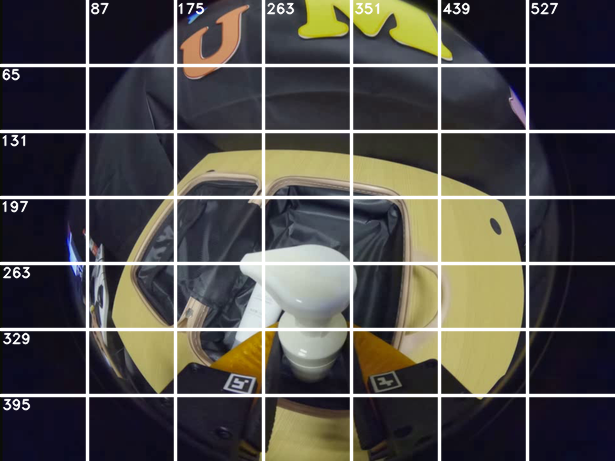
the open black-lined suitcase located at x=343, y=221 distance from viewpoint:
0.341 meters.
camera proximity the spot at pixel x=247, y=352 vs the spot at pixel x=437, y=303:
The spot at pixel x=247, y=352.
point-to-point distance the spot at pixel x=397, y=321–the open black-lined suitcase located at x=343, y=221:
0.210 meters.
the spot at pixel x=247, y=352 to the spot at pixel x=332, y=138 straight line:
0.541 meters.
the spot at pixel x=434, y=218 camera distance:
0.335 meters.
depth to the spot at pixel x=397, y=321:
0.179 meters.
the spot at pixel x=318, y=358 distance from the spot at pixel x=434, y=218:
0.361 meters.
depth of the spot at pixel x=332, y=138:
0.481 meters.
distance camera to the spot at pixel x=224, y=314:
0.240 meters.
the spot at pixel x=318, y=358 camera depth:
0.093 meters.
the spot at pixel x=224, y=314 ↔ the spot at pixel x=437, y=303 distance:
0.311 meters.
